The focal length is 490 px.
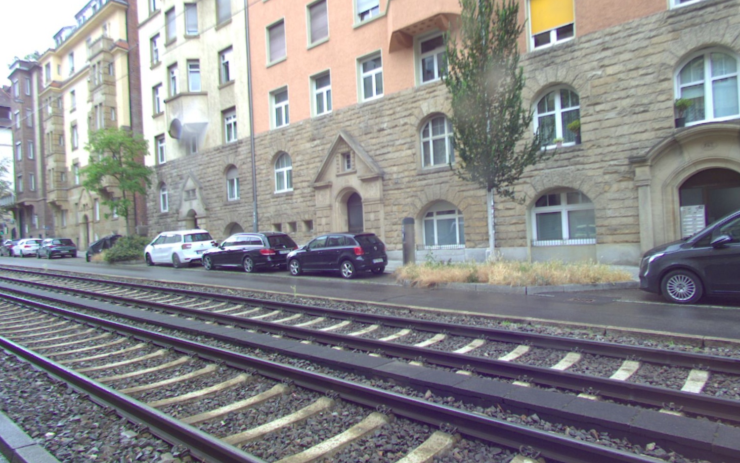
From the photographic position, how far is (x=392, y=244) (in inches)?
792

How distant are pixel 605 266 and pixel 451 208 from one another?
23.3 ft

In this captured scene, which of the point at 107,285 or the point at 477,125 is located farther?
the point at 107,285

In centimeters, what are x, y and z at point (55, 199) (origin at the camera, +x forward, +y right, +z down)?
(4514, -2844, -279)

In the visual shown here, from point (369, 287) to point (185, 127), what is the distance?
20.5m

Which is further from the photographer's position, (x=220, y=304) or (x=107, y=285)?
(x=107, y=285)

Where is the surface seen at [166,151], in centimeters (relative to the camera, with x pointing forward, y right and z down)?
(3291, -1345, -517)

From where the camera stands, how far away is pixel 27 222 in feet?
178

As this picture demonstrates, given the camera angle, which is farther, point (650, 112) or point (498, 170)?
point (650, 112)

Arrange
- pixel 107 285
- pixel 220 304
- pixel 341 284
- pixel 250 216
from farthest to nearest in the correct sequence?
pixel 250 216 → pixel 107 285 → pixel 341 284 → pixel 220 304

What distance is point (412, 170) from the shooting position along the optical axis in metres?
19.3

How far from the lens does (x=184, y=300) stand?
1238 centimetres

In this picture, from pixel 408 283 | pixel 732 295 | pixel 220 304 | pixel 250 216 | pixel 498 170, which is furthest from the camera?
pixel 250 216

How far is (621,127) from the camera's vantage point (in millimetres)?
14268

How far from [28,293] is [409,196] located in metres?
12.7

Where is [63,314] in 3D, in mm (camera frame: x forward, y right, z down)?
(9875, -6072, 1592)

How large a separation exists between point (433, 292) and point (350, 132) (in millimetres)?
10703

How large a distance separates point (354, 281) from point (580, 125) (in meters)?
8.41

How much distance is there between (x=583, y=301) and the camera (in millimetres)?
10087

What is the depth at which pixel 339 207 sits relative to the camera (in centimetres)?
2232

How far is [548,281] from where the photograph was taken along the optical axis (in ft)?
37.3

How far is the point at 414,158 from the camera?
63.2ft

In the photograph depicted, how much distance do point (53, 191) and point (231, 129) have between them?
1087 inches
